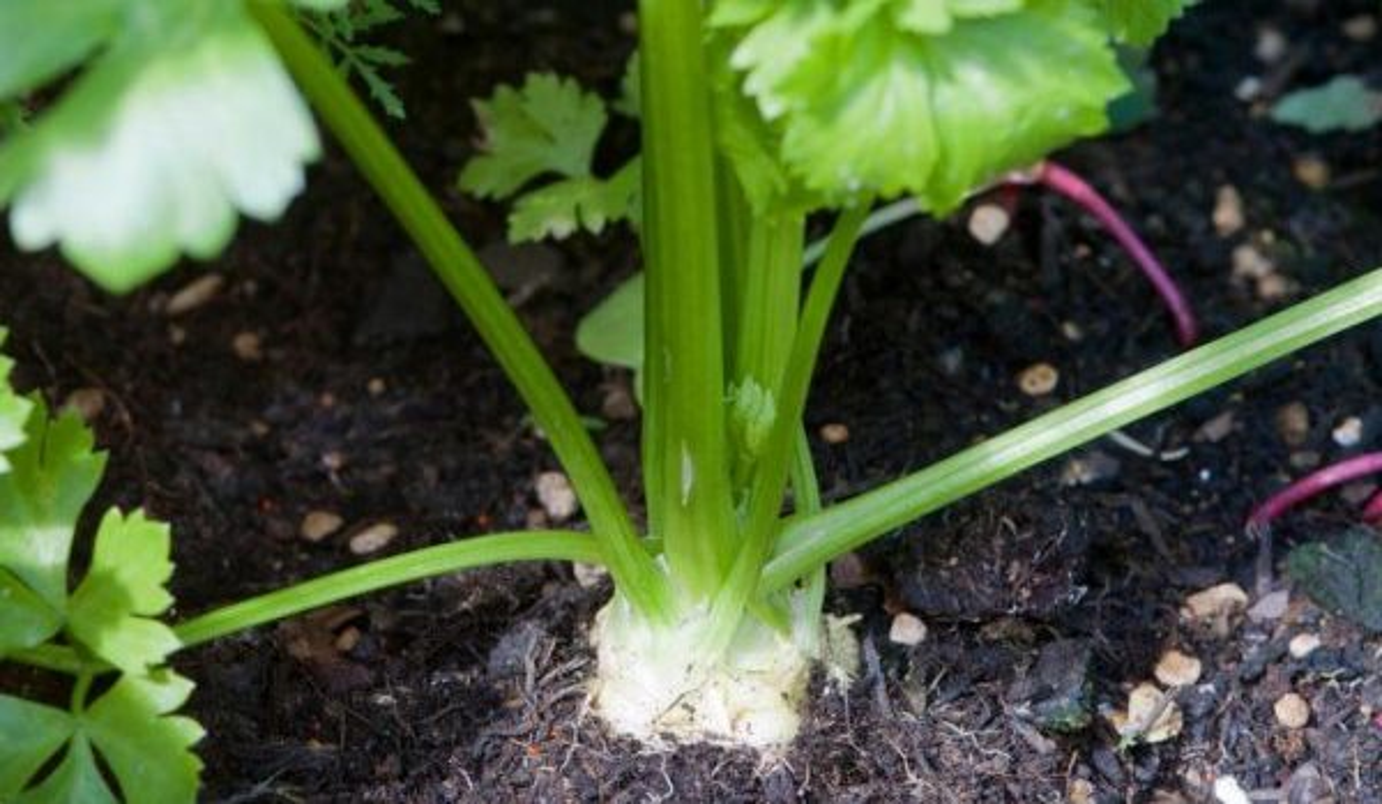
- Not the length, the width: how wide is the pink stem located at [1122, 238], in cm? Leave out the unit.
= 0.4
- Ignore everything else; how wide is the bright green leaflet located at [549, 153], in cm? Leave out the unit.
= 3.7
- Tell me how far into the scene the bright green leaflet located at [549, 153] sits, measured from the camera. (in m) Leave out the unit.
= 0.653
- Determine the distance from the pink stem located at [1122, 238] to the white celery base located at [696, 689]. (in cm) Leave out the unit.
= 17.7
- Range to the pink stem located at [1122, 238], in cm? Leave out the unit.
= 69.3
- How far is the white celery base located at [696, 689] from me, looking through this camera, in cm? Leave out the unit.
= 58.7
